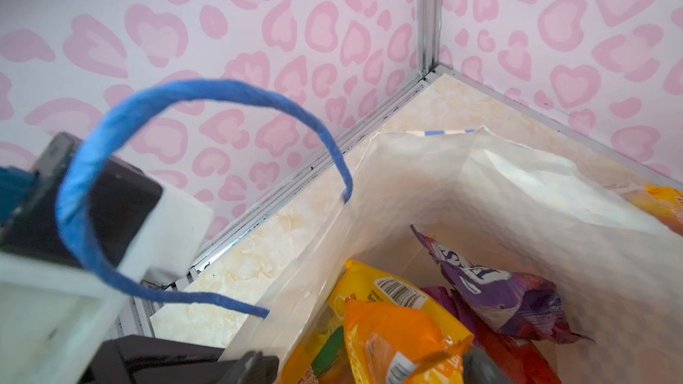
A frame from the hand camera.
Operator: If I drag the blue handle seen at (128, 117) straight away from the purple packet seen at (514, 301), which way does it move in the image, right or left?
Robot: Left
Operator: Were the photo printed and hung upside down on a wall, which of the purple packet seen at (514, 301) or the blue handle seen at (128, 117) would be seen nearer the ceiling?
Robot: The purple packet
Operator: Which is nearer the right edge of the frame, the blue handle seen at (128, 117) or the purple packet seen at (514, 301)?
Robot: The purple packet
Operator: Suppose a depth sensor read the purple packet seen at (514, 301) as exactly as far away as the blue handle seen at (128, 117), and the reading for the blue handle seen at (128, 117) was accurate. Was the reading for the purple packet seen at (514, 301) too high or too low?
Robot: Too low
